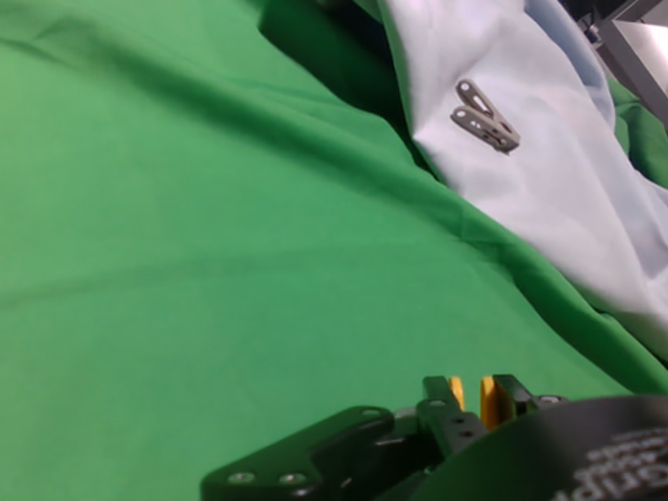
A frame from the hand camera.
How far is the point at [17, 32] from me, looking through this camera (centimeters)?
23.5cm.

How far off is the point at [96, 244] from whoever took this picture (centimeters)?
21.5cm.

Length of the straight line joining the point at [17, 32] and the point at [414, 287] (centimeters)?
19.7cm.

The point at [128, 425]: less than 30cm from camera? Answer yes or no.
Yes.

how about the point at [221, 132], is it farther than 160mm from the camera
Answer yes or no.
Yes.

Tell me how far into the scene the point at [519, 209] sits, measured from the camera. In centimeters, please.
39.3cm.

